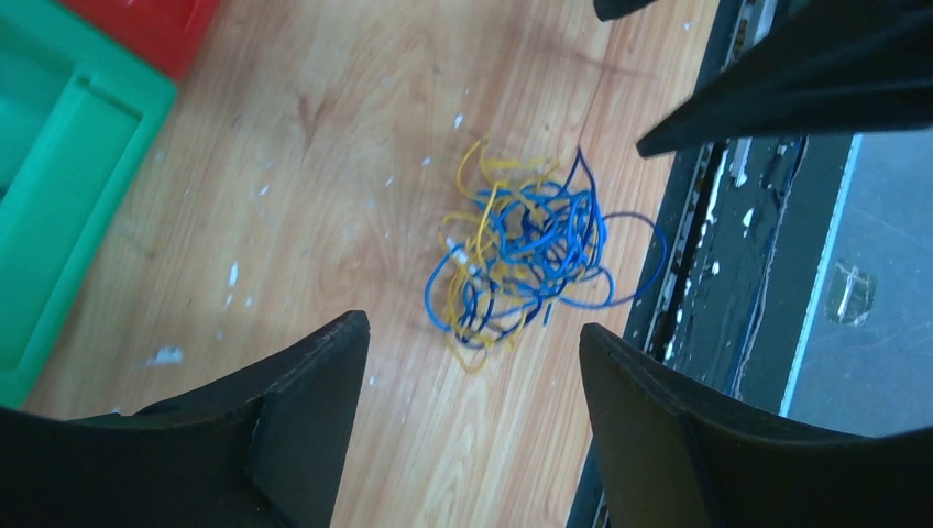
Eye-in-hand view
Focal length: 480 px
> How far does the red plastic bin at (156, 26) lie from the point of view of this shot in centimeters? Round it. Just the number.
15
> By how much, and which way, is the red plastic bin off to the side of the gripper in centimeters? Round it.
10 to the left
